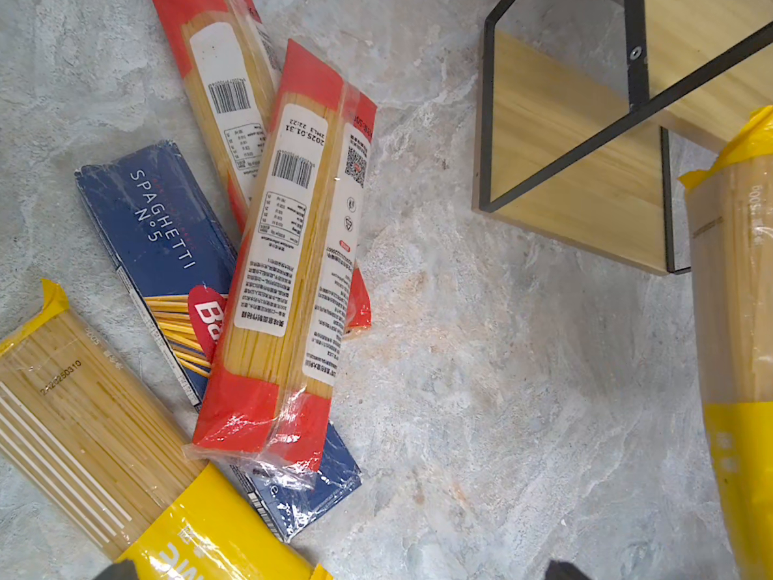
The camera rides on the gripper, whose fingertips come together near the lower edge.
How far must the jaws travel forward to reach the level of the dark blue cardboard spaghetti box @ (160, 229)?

Around 22.3 centimeters.

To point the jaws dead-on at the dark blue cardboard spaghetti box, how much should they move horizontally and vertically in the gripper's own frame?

Left: 12.3 centimeters; up: 1.1 centimeters.

